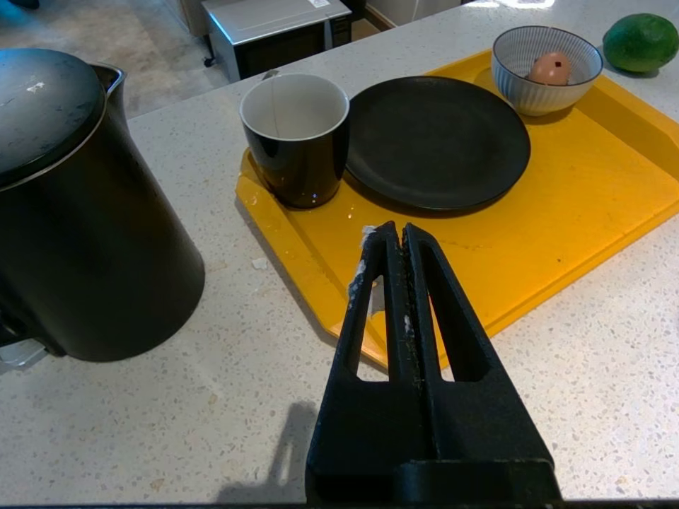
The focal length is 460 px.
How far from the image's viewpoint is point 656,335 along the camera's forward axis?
37.0 centimetres

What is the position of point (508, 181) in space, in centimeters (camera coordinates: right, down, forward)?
(16.9, -7.3, 45.4)

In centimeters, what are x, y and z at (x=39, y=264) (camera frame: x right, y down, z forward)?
(-17.6, 0.6, 27.5)

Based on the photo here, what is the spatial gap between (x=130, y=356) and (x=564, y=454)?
13.28 inches

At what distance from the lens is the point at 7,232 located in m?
0.25

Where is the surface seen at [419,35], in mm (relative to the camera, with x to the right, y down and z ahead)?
(110, -301, 628)

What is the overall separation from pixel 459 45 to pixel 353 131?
0.24m

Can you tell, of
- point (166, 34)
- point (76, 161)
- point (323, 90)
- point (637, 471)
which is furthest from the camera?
point (166, 34)

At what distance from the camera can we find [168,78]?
79.81 inches

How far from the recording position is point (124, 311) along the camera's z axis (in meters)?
0.33

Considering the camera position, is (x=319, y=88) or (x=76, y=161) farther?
(x=319, y=88)

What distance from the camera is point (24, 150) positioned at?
0.775 ft

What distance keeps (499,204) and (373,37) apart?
32.3 cm

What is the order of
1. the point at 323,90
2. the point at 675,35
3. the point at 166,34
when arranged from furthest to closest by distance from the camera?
the point at 166,34 → the point at 675,35 → the point at 323,90

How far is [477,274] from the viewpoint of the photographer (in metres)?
0.41

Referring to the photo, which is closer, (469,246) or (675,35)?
(469,246)

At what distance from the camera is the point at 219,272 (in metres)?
0.42

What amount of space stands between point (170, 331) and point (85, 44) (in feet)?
7.53

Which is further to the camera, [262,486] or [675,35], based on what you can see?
[675,35]

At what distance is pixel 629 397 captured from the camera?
0.34 metres

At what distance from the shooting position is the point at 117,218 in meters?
0.29

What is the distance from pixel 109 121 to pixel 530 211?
36.9 centimetres

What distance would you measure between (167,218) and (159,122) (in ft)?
0.78
